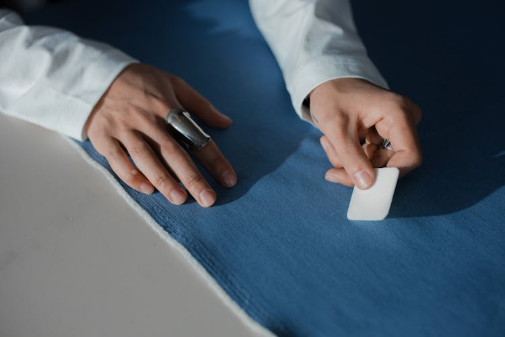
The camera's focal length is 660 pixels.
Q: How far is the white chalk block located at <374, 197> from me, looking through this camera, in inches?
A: 26.6
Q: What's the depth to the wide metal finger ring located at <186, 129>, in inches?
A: 28.9
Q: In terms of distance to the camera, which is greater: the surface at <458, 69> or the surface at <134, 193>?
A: surface at <458, 69>
